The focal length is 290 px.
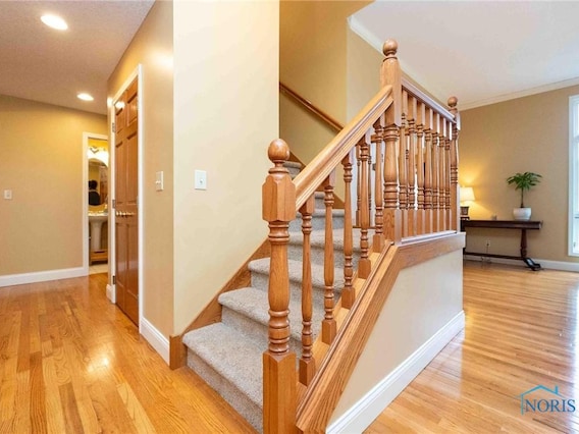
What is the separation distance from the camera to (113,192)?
2975mm

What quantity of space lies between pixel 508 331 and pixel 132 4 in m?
3.63

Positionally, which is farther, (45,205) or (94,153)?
(94,153)

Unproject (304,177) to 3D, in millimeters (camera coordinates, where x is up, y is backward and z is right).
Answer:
(139, -1023, 54)

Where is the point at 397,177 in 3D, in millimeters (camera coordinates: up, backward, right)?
(194, -1407, 533)

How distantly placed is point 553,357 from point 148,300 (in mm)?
2703

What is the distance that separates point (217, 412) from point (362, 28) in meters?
3.80

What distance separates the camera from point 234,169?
2.02 metres

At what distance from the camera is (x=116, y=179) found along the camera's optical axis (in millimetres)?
2908

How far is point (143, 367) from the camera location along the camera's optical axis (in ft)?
5.83

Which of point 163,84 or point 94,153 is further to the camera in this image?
point 94,153

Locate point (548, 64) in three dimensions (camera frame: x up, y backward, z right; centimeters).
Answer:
(208, -380, 355)

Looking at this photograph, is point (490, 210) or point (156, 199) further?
point (490, 210)

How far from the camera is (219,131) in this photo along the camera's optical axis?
1.95 meters

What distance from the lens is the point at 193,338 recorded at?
1.73 metres

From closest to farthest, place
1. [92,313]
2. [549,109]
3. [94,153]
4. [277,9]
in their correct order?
[277,9] < [92,313] < [549,109] < [94,153]

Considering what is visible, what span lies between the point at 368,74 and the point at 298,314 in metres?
2.99

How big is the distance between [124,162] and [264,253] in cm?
157

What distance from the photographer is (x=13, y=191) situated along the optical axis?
12.7ft

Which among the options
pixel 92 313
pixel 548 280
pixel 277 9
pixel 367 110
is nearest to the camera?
pixel 367 110

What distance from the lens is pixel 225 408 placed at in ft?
4.56

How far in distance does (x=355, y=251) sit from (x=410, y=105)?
884 millimetres

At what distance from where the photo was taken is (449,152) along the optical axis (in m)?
2.08
